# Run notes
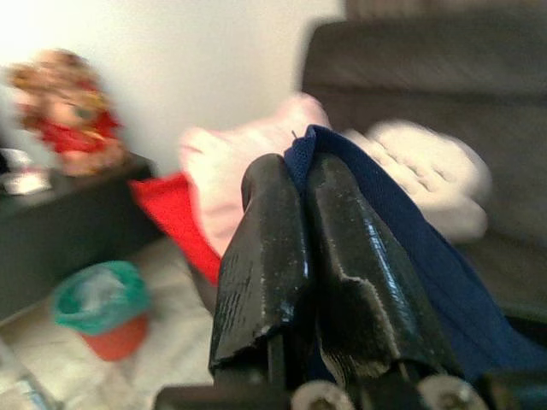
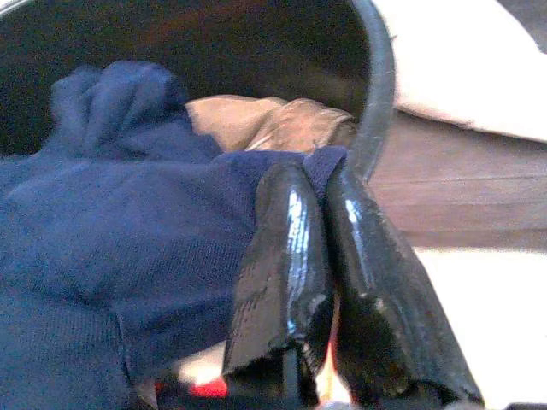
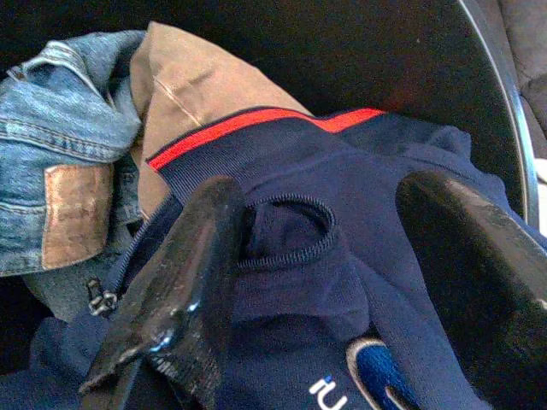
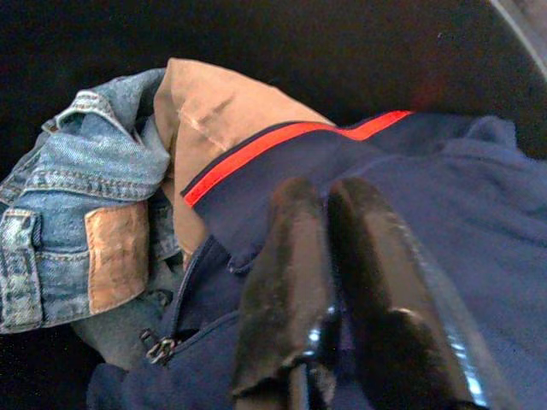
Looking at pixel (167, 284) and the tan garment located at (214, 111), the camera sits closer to the tan garment located at (214, 111).
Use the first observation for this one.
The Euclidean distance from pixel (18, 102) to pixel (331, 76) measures 105.0 cm.
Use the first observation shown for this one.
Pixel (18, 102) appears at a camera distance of 116.1 cm.
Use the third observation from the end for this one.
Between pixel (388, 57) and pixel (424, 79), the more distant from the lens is pixel (424, 79).
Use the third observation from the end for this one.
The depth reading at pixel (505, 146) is 46.2 cm.
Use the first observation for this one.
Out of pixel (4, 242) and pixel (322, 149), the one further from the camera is pixel (4, 242).
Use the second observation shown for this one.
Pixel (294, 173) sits 7.9 cm from the camera.
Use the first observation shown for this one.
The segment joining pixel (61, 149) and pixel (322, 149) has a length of 135.2 cm.
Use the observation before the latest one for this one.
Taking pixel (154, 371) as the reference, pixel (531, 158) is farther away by 13.4 cm.
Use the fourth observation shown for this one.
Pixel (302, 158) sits 14.7 cm from the camera.
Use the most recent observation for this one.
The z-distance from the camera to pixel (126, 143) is 18.0 cm.
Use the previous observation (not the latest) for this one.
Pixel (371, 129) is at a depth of 19.4 cm.
